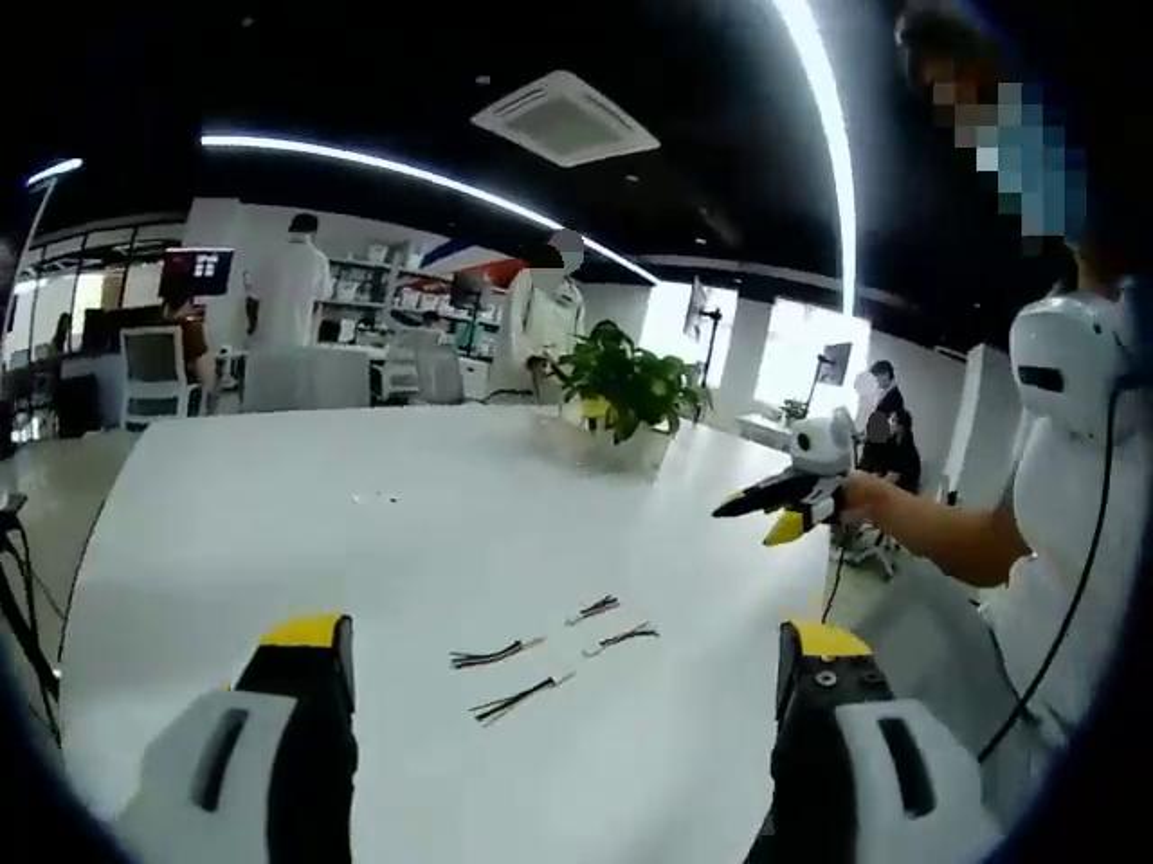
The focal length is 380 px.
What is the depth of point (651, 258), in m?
5.722
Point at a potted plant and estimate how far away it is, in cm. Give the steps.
Position in the image: (631, 395)
Edges: (569, 353), (670, 436)
Apparent size = sqrt((670 - 569)^2 + (436 - 353)^2) = 131 px
Actual size: about 31.8 cm
Distance from the camera = focal length * actual size / apparent size = 380 * 31.8 / 131 = 92.2 cm
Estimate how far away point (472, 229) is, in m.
5.109
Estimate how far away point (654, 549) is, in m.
0.551
